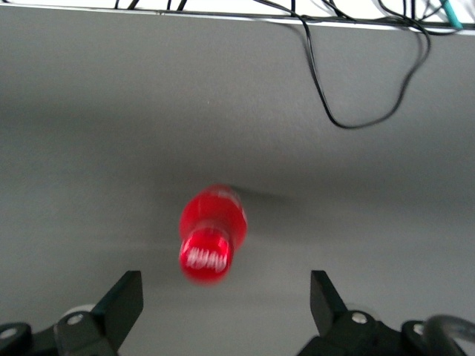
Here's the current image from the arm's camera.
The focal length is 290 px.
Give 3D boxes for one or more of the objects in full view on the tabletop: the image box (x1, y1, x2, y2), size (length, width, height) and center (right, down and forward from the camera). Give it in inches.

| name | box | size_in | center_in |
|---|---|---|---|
| red bottle | [179, 185, 247, 284] | [1.8, 1.7, 7.0] | [-0.7, 1.2, 9.2] |

